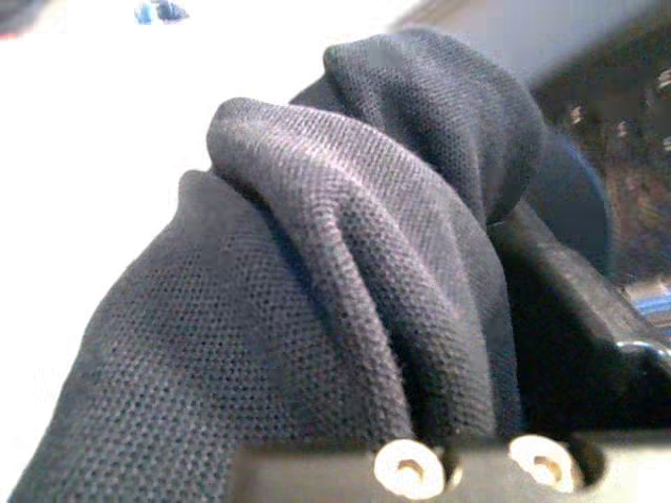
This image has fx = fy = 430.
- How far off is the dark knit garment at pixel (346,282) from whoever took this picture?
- 0.051 meters
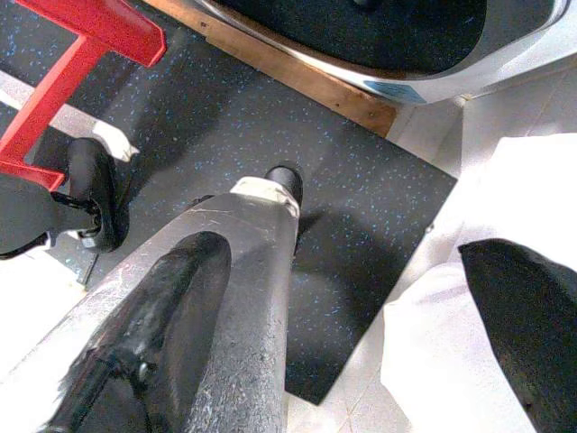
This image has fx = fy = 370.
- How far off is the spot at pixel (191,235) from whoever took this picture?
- 0.093 meters
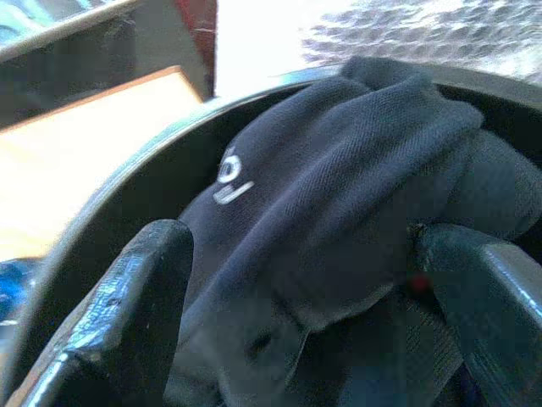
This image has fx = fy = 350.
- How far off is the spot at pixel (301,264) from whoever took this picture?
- 0.103 meters
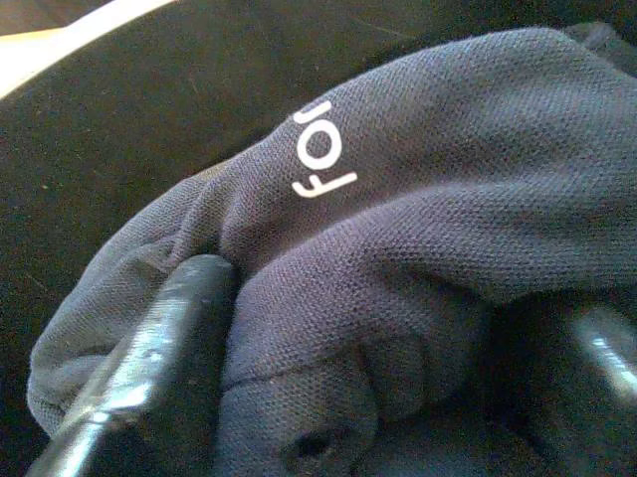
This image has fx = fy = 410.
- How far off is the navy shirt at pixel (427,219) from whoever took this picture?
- 0.065 meters
